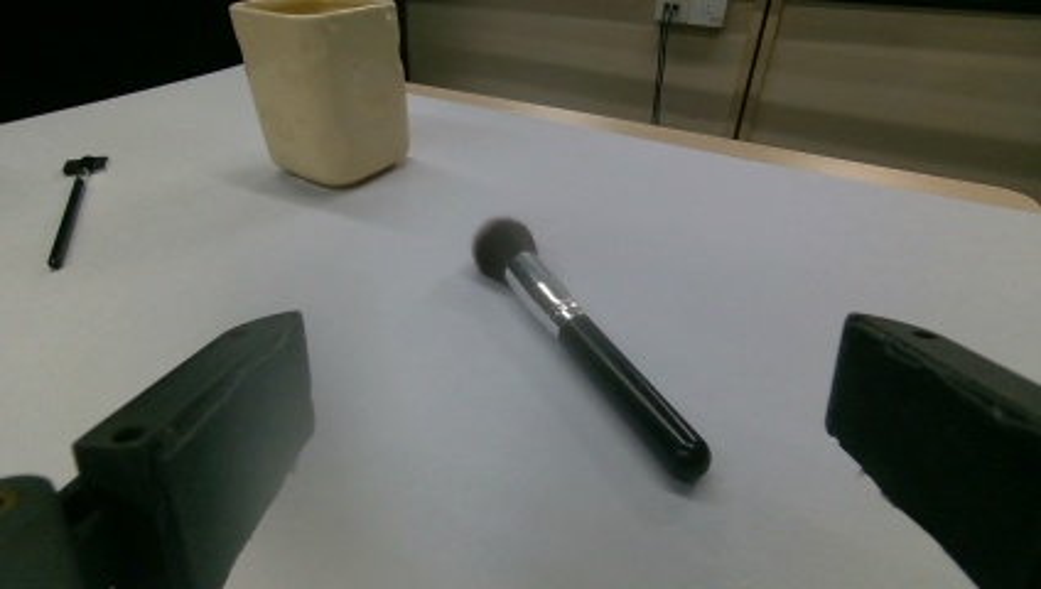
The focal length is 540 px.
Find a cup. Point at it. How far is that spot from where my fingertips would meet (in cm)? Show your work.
Where the fingertips would meet: at (561, 324), depth ≈ 11.2 cm
Cup: at (315, 42), depth ≈ 30.5 cm
Forward = object depth − fingertip depth = 30.5 − 11.2 = 19.3 cm
Right of the fingertips ≈ -12.6 cm
Down from the fingertips ≈ -15.1 cm
Distance = √(forward² + right² + down²) = √(19.3² + (-12.6)² + (-15.1)²) = 27.6 cm
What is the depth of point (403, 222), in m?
0.328
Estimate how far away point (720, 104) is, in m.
1.397
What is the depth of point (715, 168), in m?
0.396
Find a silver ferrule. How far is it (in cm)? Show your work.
Location: (536, 288)
Edge pixels: (524, 305), (554, 281)
Span in pixels = √((554 − 524)² + (305 − 281)²) = 38 px
True span ≈ 1.8 cm
Distance = focal length × true span / span in pixels = 540 × 1.8 / 38 = 25.6 cm
